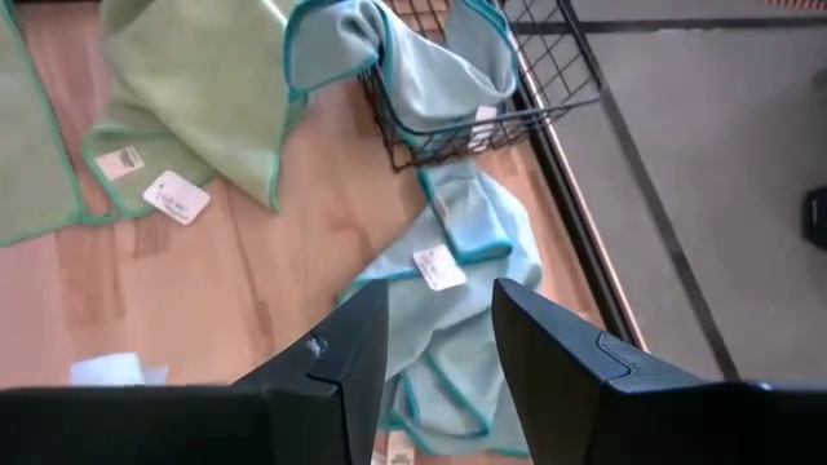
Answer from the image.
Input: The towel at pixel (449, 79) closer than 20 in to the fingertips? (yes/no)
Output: yes
